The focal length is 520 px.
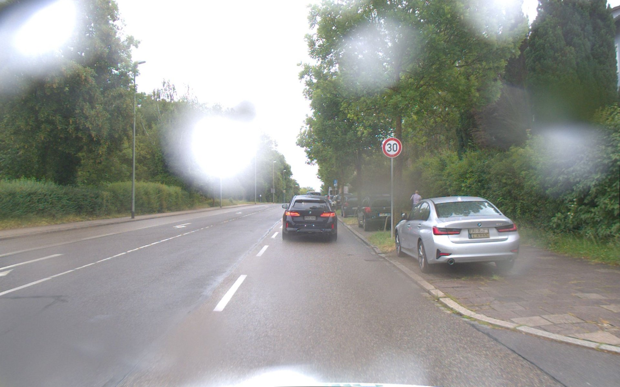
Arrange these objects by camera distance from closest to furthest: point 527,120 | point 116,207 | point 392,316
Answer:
point 392,316 → point 527,120 → point 116,207

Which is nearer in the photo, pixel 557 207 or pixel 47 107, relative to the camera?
pixel 557 207

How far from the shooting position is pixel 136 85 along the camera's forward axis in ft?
109

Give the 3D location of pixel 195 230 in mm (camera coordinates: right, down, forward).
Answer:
(-5006, 1591, 21779)

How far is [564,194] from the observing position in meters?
13.7

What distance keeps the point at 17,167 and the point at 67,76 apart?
259 inches

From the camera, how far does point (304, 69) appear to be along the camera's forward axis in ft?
57.2

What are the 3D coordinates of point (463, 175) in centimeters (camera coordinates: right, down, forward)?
(646, -62, 2267)

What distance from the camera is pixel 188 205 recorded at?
56299 millimetres

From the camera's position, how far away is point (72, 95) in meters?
29.2

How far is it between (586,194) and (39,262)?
525 inches

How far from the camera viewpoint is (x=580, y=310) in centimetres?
686

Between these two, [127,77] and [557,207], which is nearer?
[557,207]

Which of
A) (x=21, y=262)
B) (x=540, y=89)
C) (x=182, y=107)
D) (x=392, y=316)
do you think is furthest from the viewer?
(x=182, y=107)

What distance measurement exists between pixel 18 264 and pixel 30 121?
18821mm

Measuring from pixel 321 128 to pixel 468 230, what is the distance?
20224 millimetres

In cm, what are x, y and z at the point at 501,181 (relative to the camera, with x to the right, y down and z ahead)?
(689, -31, 1932)

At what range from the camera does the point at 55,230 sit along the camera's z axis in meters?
22.7

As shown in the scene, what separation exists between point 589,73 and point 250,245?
13093 millimetres

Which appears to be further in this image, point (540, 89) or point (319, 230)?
point (540, 89)

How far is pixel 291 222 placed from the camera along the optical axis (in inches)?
661

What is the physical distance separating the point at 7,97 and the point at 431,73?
22.2m

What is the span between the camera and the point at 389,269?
11140 millimetres
